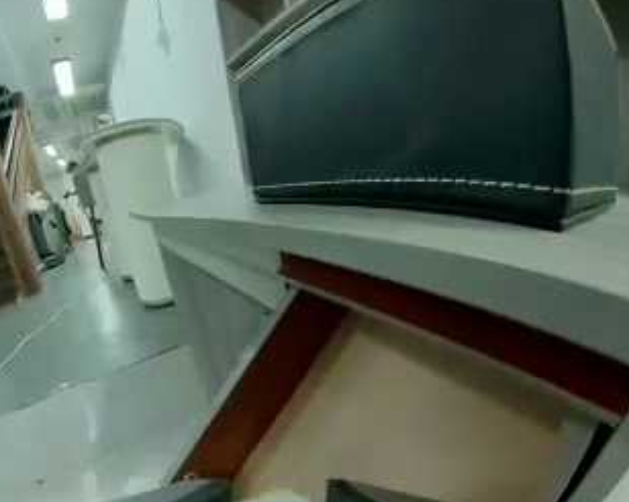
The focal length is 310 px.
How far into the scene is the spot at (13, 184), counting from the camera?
2089 millimeters from the camera.

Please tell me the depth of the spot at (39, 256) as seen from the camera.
The camera is 2670 millimeters from the spot at (39, 256).

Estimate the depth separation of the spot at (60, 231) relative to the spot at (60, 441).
Something like 2681 millimeters.

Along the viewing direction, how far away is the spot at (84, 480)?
Depth: 618 millimeters.

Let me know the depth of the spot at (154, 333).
Somewhere near 946 millimeters.

